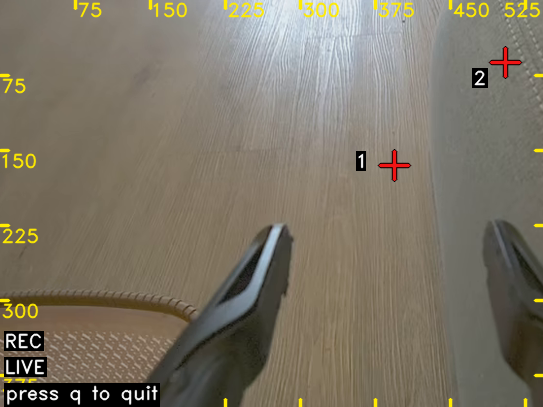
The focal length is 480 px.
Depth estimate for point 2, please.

23.6 cm

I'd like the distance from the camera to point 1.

63.7 cm

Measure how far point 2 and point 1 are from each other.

40.4 cm

